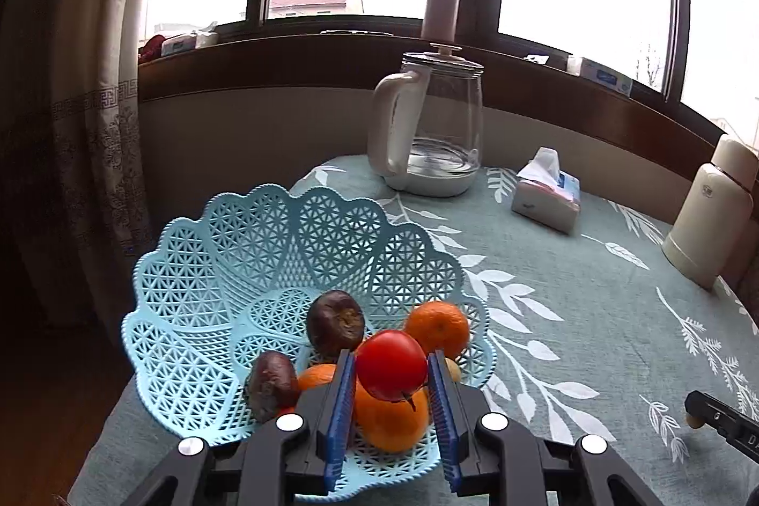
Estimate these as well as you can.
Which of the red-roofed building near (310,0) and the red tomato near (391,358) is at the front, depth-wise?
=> The red tomato
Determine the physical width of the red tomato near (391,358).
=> About 0.026 m
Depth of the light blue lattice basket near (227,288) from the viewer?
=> About 0.214 m
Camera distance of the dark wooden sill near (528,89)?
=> About 0.520 m
